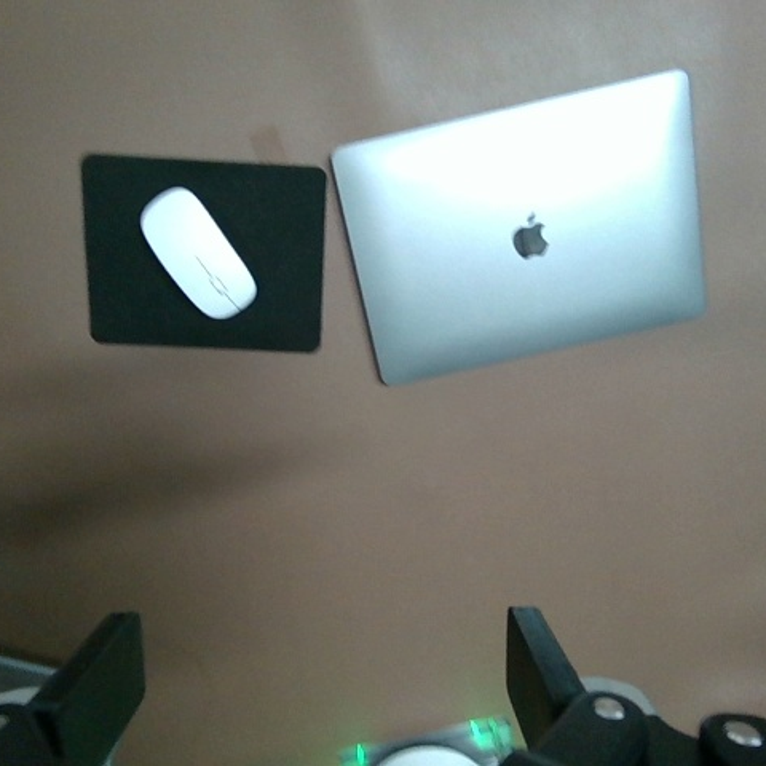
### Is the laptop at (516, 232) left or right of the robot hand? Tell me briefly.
The laptop at (516, 232) is positioned to the gripper's right.

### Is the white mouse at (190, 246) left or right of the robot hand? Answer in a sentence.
The white mouse at (190, 246) is positioned to the gripper's left.

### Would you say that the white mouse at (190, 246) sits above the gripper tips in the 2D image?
Yes.

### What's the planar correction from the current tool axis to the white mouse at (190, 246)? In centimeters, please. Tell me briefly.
You'd move 13.7 centimeters left and 15.0 centimeters up.

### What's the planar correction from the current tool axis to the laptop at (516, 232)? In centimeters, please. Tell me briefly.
Go 13.8 centimeters right and 16.5 centimeters up.

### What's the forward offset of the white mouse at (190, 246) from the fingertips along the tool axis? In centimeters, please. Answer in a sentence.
The axial distance from the jaws to the white mouse at (190, 246) is 36.2 centimeters.

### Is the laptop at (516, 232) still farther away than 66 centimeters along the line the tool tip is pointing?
no

